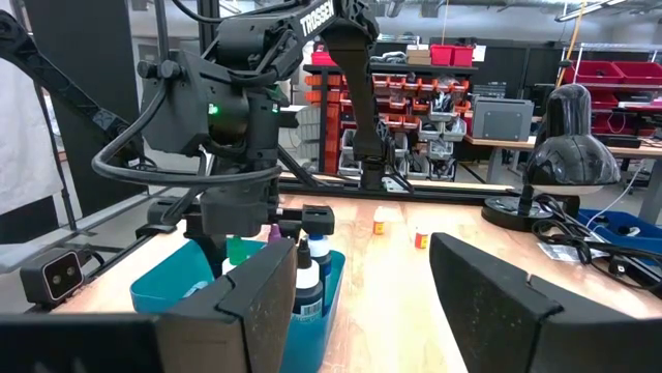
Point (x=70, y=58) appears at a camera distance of 2.36 metres.
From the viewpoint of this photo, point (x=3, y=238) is 2.05 metres away.
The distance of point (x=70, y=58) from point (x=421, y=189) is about 2.75 metres.
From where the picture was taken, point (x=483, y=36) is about 4.19 metres away.
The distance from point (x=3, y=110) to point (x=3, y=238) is 0.79 metres.
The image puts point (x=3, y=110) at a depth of 2.05 metres.
